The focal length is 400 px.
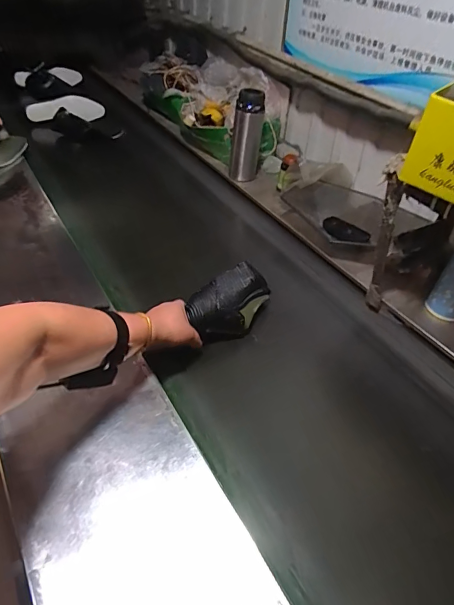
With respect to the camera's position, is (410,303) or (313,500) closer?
(313,500)

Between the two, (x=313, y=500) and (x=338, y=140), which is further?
(x=338, y=140)

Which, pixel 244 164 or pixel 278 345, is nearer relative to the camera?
pixel 278 345

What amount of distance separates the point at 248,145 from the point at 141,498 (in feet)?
3.020

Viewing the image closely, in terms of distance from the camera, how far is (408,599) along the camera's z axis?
0.479 meters

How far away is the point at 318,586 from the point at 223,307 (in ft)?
1.375

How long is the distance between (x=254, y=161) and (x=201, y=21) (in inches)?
25.20

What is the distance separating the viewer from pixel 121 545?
1.502 feet

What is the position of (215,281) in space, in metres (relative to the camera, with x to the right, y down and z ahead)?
(-0.020, -0.038, 0.723)

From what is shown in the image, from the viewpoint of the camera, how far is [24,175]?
109.7cm

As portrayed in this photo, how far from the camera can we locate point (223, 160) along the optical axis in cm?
119.4

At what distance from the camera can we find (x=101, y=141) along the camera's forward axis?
53.17 inches

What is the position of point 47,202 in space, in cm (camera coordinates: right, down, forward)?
(-43.5, -24.1, 97.1)

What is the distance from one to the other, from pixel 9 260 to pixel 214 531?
658 mm

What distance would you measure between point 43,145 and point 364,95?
108.1 cm

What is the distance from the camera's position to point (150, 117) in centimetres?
145.7

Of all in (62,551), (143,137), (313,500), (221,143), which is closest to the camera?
(62,551)

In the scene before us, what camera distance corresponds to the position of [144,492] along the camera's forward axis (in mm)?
494

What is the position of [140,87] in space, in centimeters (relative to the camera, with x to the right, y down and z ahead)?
(-35.0, -87.2, 162.9)

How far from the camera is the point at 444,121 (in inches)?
20.39

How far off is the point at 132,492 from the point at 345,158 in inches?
38.57

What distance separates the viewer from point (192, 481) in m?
0.502

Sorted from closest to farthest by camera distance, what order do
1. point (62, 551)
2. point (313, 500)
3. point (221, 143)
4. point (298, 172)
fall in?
point (62, 551), point (313, 500), point (298, 172), point (221, 143)
